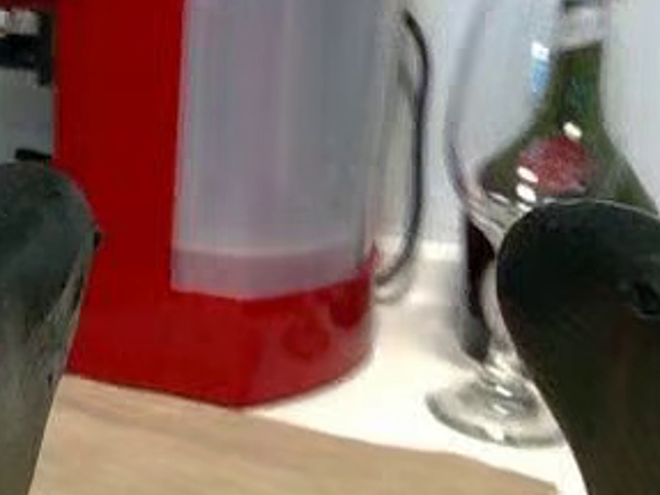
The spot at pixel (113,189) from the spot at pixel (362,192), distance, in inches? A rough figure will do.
Estimated: 5in.
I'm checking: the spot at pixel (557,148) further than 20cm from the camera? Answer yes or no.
Yes
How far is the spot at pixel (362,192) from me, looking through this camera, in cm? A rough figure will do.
Somewhere near 46cm.
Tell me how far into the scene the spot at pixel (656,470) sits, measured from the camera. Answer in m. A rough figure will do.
The spot at pixel (656,470) sits about 0.08m away.
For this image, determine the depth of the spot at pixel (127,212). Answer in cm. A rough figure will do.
Approximately 42cm.
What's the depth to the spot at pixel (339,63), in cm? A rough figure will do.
Maybe 43cm.
